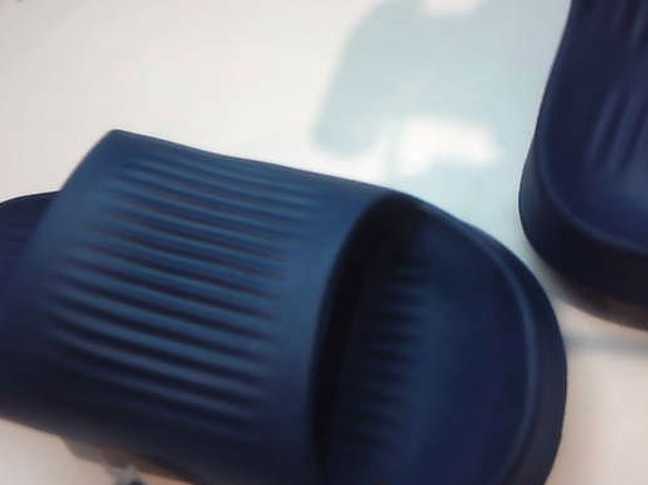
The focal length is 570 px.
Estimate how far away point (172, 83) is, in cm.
31.3
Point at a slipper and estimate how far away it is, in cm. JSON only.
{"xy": [298, 338], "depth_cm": 14.2}
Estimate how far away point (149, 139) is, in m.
0.19
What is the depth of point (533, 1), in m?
0.23
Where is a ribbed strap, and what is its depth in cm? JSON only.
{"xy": [162, 325], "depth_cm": 15.2}
